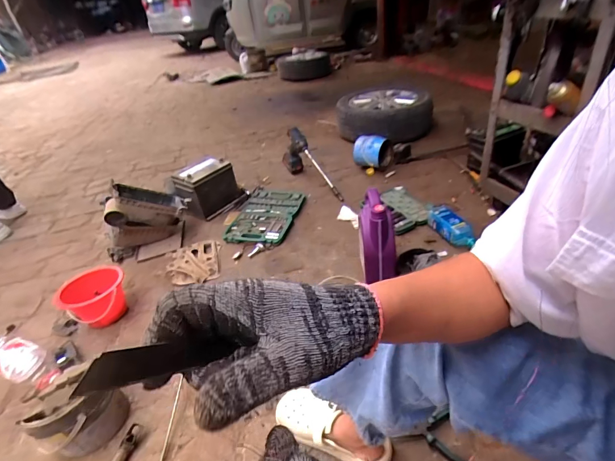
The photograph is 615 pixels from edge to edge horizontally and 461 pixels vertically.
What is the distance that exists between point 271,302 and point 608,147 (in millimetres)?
252

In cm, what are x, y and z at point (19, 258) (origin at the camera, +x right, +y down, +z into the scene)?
(-107.2, 10.5, 139.3)

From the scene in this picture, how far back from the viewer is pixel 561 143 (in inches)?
10.87

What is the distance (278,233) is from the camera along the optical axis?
1.34 meters

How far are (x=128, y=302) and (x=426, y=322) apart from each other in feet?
3.53

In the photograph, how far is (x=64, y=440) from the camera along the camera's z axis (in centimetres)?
69.5

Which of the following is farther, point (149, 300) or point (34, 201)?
point (34, 201)

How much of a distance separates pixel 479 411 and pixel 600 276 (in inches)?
8.32

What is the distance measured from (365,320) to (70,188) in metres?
2.02

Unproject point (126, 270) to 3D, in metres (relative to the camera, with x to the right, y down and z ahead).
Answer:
(-0.627, 0.140, 1.273)

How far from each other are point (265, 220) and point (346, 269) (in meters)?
0.41

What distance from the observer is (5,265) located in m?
1.35

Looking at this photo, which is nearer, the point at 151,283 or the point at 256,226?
the point at 151,283

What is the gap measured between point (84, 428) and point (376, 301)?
75.2 centimetres

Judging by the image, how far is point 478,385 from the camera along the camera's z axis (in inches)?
14.66

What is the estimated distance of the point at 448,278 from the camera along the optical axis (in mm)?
313

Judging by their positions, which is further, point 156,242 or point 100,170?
point 100,170

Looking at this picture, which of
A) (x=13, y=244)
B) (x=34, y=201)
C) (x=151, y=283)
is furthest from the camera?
(x=34, y=201)

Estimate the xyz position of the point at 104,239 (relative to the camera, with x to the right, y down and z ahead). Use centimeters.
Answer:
(-81.5, 3.8, 148.0)

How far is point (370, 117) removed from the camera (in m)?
1.89

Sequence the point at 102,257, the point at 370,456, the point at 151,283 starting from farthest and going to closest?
the point at 102,257 > the point at 151,283 > the point at 370,456

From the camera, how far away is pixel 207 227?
1.43 metres

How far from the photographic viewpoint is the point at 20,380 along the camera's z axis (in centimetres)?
93.4
